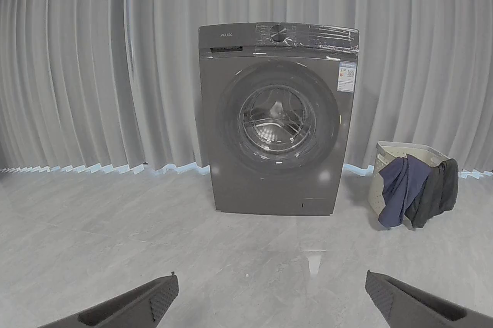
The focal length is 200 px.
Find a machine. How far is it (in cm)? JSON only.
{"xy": [277, 84], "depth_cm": 70.6}
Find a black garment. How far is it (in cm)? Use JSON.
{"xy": [438, 196], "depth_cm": 79.2}
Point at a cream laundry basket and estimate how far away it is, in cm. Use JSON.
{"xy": [384, 158], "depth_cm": 88.8}
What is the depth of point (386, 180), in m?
0.82
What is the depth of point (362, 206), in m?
1.06
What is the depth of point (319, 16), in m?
0.96
